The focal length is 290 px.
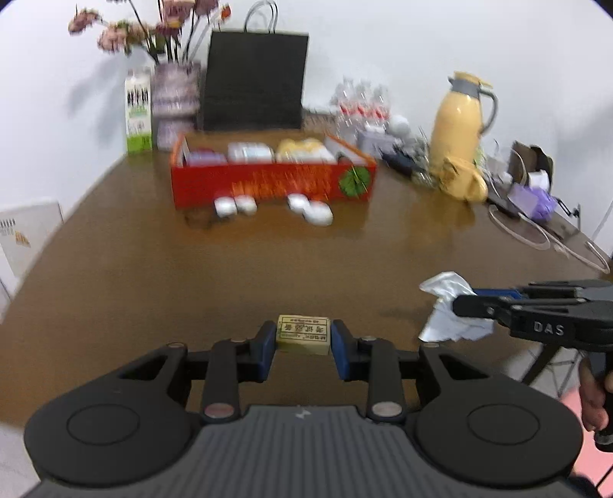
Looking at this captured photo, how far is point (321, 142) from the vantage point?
625 mm

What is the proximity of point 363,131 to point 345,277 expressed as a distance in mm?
626

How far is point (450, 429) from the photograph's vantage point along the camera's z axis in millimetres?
48

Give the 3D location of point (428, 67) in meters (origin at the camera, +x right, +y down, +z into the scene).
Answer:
(0.427, -0.655, 0.762)

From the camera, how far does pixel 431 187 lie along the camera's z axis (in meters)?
0.618

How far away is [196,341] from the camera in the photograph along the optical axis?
0.216 m

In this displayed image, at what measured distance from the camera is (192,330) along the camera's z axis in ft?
0.738

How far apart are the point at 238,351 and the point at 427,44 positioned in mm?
1070

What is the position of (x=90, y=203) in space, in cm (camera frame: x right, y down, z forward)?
(-37.4, -9.2, 39.0)

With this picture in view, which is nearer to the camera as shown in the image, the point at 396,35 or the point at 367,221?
the point at 367,221

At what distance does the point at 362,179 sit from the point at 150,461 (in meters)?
0.470

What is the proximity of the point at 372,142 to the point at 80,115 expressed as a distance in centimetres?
91.6

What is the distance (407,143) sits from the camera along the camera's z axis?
885mm

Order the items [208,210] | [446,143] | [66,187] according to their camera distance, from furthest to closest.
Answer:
[66,187] > [446,143] > [208,210]

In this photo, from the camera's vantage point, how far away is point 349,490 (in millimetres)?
36

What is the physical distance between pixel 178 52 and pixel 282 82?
284 millimetres

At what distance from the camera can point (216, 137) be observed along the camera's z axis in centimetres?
54.7

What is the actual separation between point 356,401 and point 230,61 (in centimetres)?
74.0

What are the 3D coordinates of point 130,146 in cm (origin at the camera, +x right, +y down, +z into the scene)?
(-47.4, -29.7, 63.0)

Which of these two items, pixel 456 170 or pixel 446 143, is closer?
pixel 456 170

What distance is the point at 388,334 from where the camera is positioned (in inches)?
9.64

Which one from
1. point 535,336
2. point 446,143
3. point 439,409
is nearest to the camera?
point 439,409
